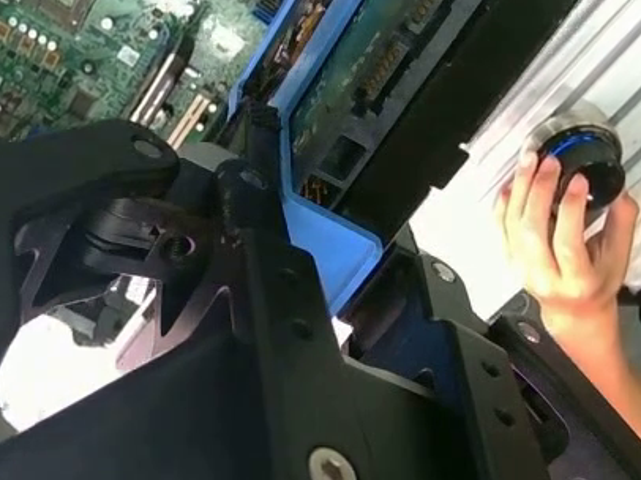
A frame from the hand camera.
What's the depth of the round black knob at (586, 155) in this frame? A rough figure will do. 46 cm
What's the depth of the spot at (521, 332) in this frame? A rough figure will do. 12 cm
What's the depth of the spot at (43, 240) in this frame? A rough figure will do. 9 cm
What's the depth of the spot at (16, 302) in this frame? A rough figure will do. 7 cm
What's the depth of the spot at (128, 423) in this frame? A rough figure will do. 7 cm
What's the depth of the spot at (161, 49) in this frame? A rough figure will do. 42 cm
